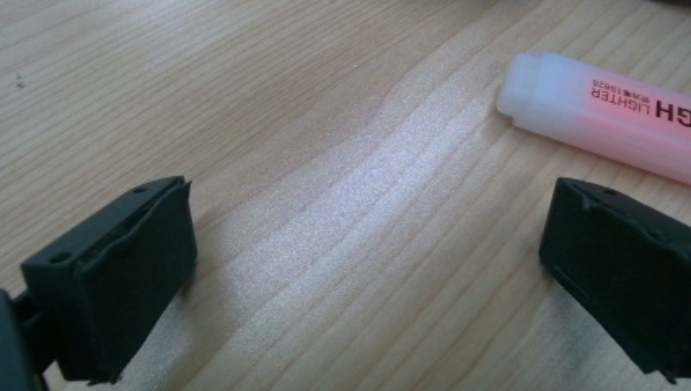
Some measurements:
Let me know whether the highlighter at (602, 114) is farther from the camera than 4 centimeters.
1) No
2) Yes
2
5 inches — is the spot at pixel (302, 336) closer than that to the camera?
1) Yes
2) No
1
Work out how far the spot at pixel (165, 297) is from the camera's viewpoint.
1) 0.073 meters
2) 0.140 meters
1
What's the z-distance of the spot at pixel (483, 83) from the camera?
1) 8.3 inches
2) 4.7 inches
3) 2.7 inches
2
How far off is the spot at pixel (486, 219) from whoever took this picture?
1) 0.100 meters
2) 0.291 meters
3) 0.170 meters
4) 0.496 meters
1
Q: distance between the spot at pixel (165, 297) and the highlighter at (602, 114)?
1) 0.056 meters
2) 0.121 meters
2
